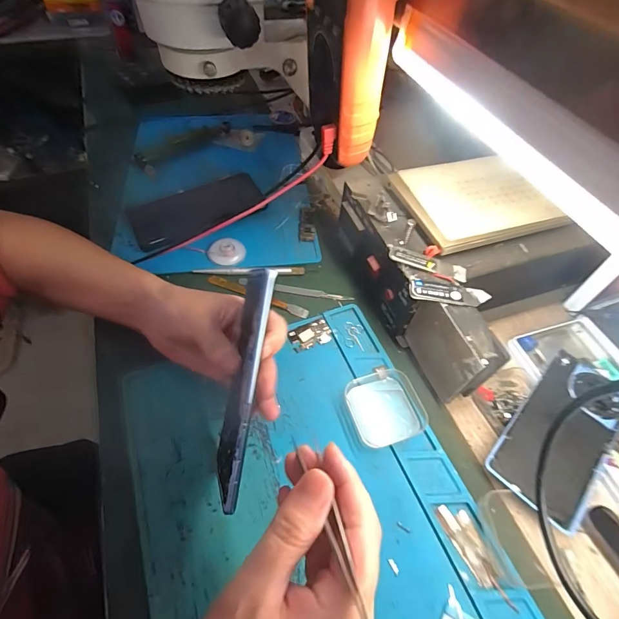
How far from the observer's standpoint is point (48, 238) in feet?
1.171

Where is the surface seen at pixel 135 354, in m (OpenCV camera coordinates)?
(-0.171, 0.044, 0.362)

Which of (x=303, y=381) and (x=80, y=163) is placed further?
(x=80, y=163)

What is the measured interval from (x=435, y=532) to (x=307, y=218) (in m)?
0.368

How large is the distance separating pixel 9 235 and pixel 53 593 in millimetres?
353

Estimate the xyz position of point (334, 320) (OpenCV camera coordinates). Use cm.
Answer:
(2.7, 1.1, 39.6)

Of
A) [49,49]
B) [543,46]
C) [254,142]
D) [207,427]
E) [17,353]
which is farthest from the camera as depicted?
[17,353]

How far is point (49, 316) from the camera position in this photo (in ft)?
4.159

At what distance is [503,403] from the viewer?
342mm

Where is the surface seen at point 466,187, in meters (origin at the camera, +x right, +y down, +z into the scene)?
(0.163, -0.127, 0.382)

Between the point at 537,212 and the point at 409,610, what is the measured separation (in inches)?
14.69

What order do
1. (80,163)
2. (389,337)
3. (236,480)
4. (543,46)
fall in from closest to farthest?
(543,46) < (236,480) < (389,337) < (80,163)

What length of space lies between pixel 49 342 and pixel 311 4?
52.10 inches

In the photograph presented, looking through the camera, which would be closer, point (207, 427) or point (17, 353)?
point (207, 427)

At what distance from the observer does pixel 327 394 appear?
0.346 metres

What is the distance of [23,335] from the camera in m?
1.198

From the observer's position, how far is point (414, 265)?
0.332 metres

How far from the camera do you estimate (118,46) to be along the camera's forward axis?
0.718 metres

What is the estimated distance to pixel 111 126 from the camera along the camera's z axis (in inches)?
23.88

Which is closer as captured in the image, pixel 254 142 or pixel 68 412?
pixel 254 142

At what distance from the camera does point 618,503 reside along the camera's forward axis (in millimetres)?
295

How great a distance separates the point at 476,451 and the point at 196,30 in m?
0.454

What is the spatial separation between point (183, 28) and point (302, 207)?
22.7cm
